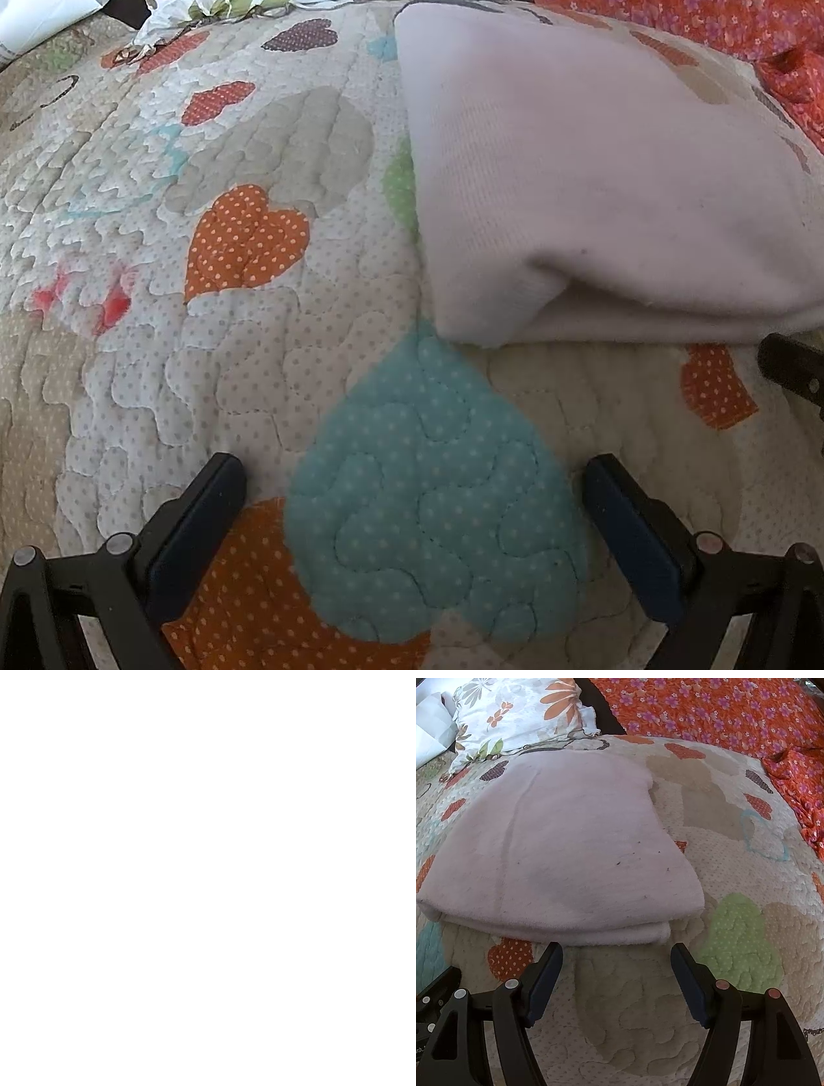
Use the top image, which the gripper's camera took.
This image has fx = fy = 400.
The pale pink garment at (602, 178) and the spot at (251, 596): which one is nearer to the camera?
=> the spot at (251, 596)
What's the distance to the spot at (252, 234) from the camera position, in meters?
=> approx. 0.151 meters
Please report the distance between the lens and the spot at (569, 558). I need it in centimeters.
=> approx. 9.1 centimeters
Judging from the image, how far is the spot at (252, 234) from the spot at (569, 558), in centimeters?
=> approx. 16.0 centimeters
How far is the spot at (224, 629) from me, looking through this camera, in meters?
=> approx. 0.079 meters
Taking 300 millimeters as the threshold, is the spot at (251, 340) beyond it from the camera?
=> no
